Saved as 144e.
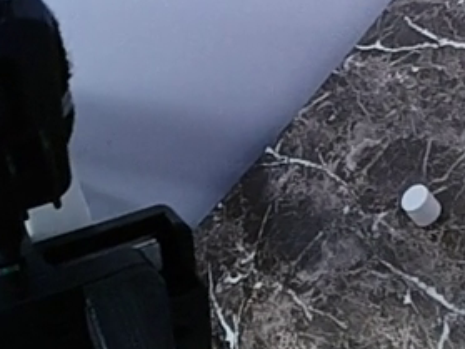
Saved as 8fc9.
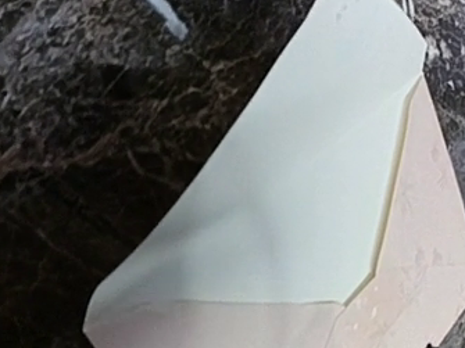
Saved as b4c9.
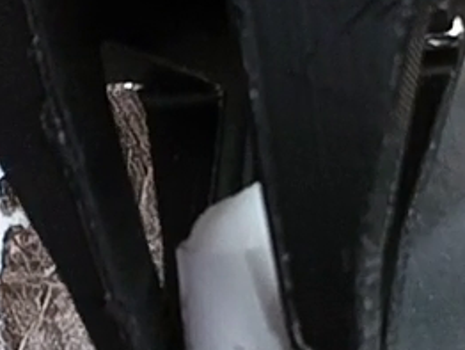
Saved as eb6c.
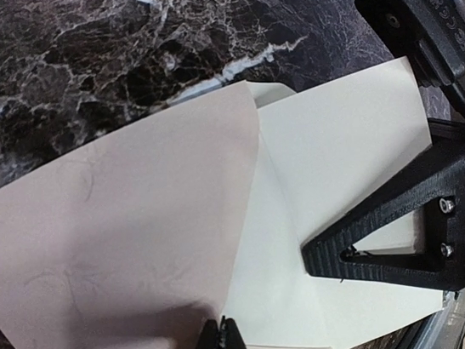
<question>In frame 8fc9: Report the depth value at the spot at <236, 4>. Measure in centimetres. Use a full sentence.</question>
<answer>From the lens, the spot at <236, 4> is about 12.9 cm away.</answer>
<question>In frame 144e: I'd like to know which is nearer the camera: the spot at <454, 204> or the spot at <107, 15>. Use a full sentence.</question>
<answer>Weighing the spot at <454, 204> against the spot at <107, 15> for camera distance, the nearer is the spot at <454, 204>.</answer>
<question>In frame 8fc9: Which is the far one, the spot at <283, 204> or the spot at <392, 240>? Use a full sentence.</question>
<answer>Between the spot at <283, 204> and the spot at <392, 240>, the object deeper in the scene is the spot at <392, 240>.</answer>
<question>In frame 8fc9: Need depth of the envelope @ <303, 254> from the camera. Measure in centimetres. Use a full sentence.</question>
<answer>Seen from the camera, the envelope @ <303, 254> lies at a depth of 14.2 cm.</answer>
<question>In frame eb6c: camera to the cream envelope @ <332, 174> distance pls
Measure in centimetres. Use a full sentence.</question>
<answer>The distance between the camera and the cream envelope @ <332, 174> comes out to 11.1 cm.</answer>
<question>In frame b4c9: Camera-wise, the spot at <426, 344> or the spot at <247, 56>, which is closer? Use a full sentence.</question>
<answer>Of the spot at <426, 344> and the spot at <247, 56>, the lower depth value goes to the spot at <247, 56>.</answer>
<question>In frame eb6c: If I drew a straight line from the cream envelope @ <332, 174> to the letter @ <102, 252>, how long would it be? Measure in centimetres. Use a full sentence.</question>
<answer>The distance from the cream envelope @ <332, 174> to the letter @ <102, 252> is 8.7 cm.</answer>
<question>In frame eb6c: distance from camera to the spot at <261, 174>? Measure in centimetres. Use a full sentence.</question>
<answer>Seen from the camera, the spot at <261, 174> lies at a depth of 11.0 cm.</answer>
